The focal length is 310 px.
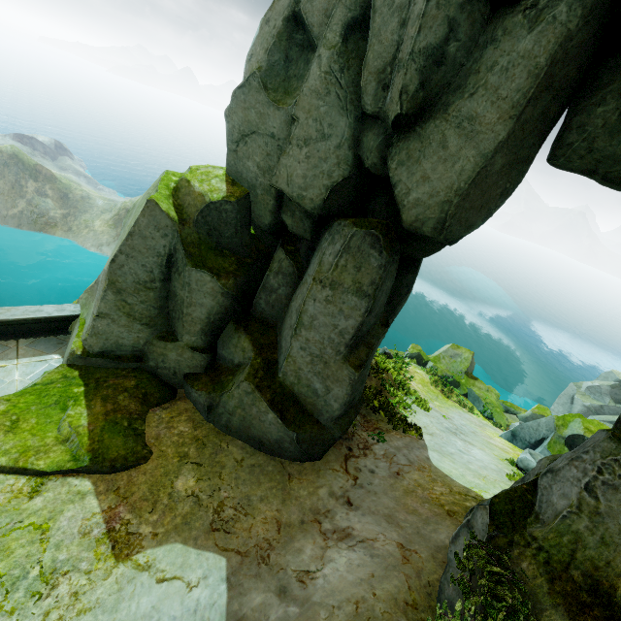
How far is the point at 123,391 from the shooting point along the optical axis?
29.6 feet

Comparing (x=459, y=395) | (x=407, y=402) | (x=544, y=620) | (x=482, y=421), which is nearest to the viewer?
(x=544, y=620)

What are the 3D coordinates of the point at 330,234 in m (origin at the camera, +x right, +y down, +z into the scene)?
(0.54, -2.06, 8.41)

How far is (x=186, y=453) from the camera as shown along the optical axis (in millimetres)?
8336

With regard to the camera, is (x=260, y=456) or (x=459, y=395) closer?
(x=260, y=456)

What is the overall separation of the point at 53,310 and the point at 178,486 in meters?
7.75

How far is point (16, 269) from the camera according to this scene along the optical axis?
3219 centimetres

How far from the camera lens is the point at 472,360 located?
23812 mm

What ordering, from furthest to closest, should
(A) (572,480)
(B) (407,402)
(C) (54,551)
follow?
1. (B) (407,402)
2. (C) (54,551)
3. (A) (572,480)

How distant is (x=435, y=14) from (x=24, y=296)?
39.6 meters

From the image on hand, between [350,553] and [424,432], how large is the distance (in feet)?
20.1

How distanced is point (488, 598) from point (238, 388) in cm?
683

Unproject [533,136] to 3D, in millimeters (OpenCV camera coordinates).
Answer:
(3998, -3127, 5574)

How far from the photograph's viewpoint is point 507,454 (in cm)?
1316

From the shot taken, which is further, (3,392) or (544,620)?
(3,392)

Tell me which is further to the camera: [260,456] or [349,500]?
[260,456]

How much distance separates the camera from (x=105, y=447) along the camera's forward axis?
296 inches

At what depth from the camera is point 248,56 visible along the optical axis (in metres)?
7.93

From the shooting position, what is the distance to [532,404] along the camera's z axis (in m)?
42.0

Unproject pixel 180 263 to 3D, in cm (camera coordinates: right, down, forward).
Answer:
(-379, -138, 909)

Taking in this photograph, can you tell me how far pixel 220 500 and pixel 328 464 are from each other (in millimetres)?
3170

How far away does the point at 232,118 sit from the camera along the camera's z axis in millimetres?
8727

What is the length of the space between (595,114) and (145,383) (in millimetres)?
11990
